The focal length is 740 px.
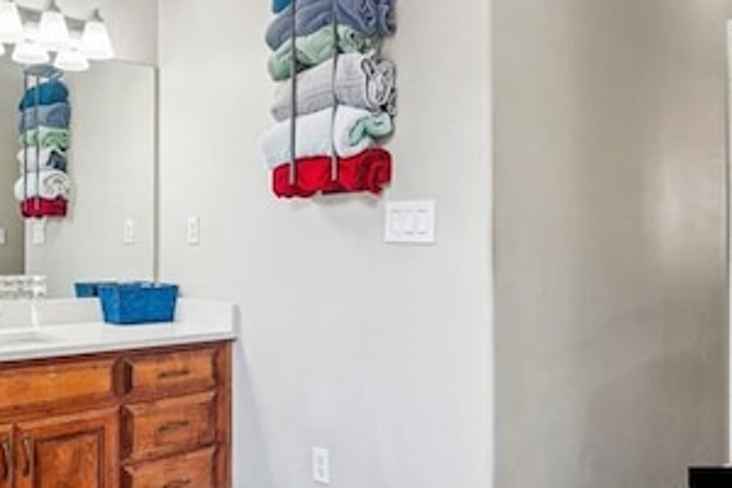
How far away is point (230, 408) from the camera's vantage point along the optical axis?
2827mm

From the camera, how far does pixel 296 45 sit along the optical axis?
2354 millimetres

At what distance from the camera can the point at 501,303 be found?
6.90 ft

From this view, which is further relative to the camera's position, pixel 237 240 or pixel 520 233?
pixel 237 240

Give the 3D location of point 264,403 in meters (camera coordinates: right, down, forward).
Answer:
(-0.38, 0.59, 2.70)

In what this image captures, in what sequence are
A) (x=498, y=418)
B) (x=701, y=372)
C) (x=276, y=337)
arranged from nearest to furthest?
1. (x=498, y=418)
2. (x=276, y=337)
3. (x=701, y=372)

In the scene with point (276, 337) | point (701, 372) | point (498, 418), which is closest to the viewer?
point (498, 418)

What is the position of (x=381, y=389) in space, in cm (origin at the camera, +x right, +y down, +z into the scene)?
(4, 45, 233)

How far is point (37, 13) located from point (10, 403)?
159 centimetres

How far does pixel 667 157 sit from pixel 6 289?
255 cm

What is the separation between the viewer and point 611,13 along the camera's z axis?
266 cm

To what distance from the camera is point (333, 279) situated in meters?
2.46

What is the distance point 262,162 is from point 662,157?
4.79 feet

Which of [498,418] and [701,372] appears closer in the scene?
[498,418]

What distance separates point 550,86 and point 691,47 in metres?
1.16

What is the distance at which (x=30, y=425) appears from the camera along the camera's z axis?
7.20ft

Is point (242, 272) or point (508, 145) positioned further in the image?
point (242, 272)

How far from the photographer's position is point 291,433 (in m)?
2.60

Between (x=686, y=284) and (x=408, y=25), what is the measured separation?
1.59 meters

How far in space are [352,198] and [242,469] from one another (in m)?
1.16

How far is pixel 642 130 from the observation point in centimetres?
284

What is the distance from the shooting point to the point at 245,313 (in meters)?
2.79

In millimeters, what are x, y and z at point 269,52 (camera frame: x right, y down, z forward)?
(-353, -683, 2651)
